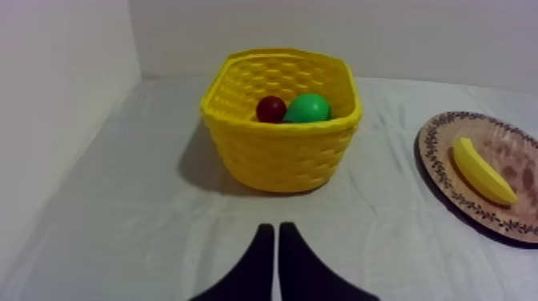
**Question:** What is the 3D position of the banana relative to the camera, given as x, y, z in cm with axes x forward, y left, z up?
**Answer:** (35.5, -29.1, -2.8)

